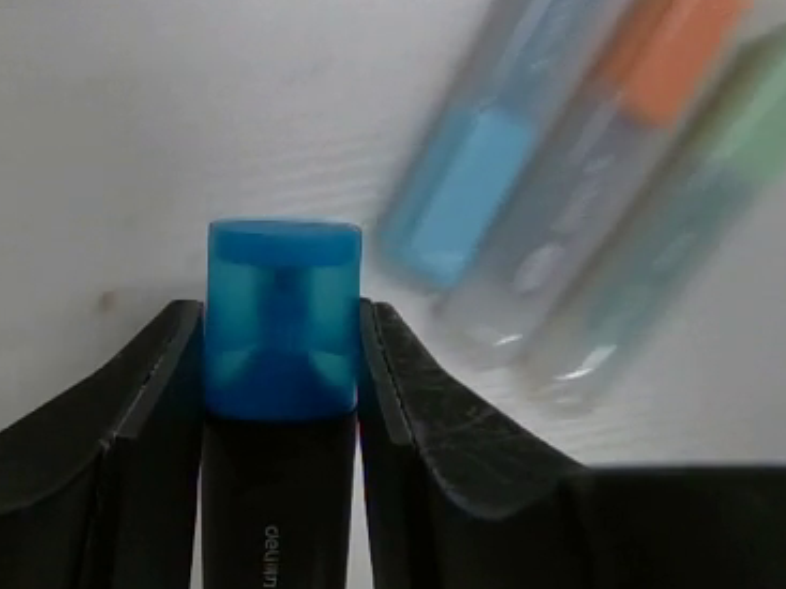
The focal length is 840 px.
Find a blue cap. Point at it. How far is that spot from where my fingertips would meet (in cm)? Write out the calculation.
Where the fingertips would meet: pixel (281, 318), depth ≈ 14.9 cm
Blue cap: pixel (283, 290), depth ≈ 12.7 cm
Ahead = object depth − fingertip depth = 12.7 − 14.9 = -2.2 cm
Right of the fingertips ≈ 0.1 cm
Down from the fingertips ≈ -0.7 cm
Distance = √(ahead² + right² + down²) = √((-2.2)² + 0.1² + (-0.7)²) = 2.3 cm
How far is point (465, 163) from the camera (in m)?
0.203
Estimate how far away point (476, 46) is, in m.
0.214
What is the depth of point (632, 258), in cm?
22.6
